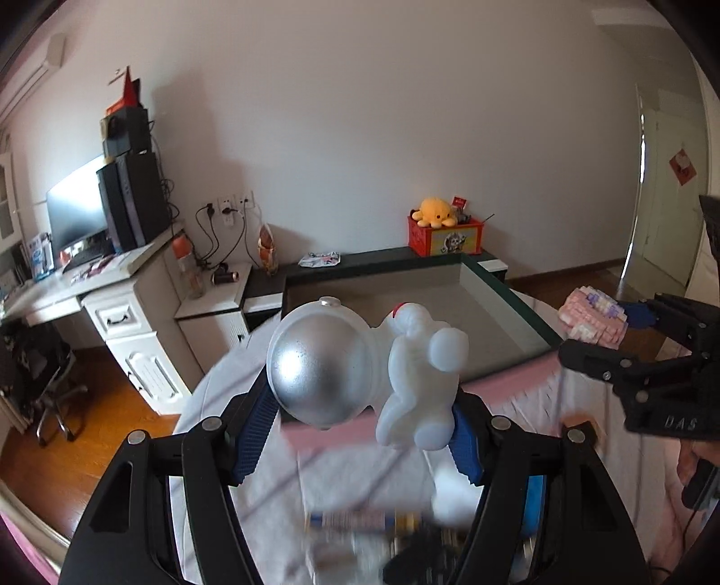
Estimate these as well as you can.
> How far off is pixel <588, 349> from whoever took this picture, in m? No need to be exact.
0.11 metres
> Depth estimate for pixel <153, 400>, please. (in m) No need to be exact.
0.94 metres
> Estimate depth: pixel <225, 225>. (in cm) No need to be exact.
117 centimetres
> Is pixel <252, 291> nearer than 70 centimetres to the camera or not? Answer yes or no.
No
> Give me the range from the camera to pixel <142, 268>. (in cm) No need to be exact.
78 centimetres
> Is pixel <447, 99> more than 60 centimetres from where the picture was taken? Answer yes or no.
Yes
